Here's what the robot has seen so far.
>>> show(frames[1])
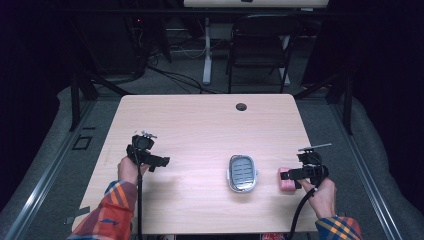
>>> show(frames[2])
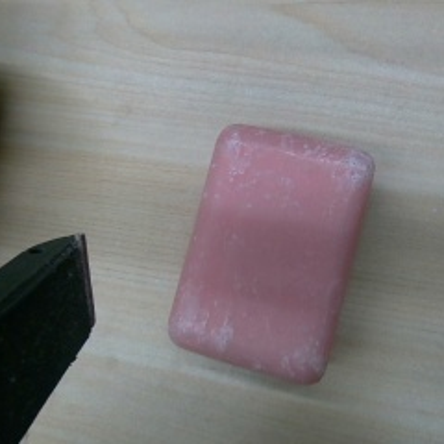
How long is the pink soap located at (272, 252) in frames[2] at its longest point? Approximately 2.9 inches
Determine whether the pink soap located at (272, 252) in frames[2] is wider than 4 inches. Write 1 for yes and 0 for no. 0
